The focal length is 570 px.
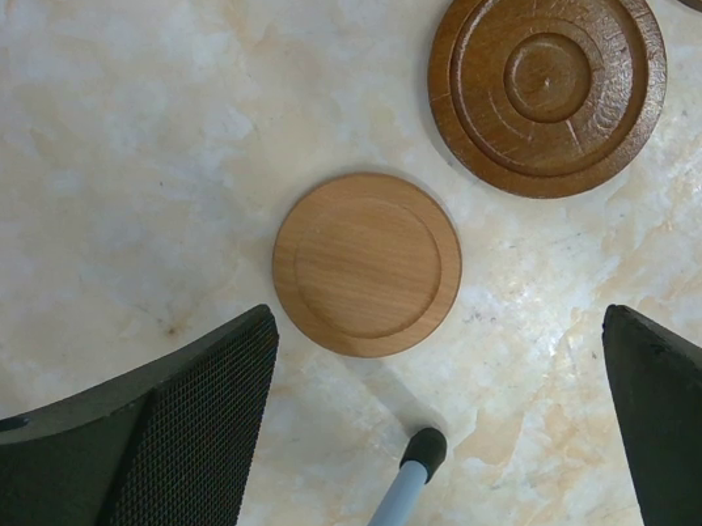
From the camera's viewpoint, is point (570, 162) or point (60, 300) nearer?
point (570, 162)

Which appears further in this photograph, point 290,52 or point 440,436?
point 440,436

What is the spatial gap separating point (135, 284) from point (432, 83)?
0.172 metres

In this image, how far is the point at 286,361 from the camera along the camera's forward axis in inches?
11.56

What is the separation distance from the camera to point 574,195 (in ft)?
0.862

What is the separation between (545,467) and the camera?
11.50 inches

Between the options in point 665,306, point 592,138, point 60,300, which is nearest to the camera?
point 592,138

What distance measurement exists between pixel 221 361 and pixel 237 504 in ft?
0.113

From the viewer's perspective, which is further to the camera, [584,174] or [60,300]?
[60,300]

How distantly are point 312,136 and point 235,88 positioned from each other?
1.62 inches

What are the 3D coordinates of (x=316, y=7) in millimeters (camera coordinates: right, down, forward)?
(-15, -116, 258)

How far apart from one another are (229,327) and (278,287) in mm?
149

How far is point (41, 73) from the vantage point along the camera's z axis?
10.91 inches

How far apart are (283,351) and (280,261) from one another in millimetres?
48

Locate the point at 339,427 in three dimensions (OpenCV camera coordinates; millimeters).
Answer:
(-5, 85, 298)

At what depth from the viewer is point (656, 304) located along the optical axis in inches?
10.58

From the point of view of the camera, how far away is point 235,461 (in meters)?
0.124

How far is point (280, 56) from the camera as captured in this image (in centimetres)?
26.4

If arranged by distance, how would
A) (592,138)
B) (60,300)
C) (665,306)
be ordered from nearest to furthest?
1. (592,138)
2. (665,306)
3. (60,300)

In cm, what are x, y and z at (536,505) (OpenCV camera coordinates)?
(10.0, 13.2, 29.7)

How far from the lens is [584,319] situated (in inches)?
10.80

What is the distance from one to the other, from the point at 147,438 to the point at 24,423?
1.5cm

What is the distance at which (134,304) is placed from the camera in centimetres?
29.5
